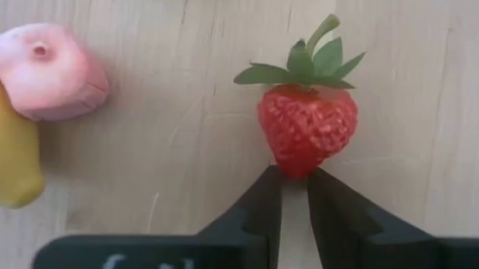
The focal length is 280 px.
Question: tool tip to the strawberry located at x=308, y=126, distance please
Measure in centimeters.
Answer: 3 centimeters.

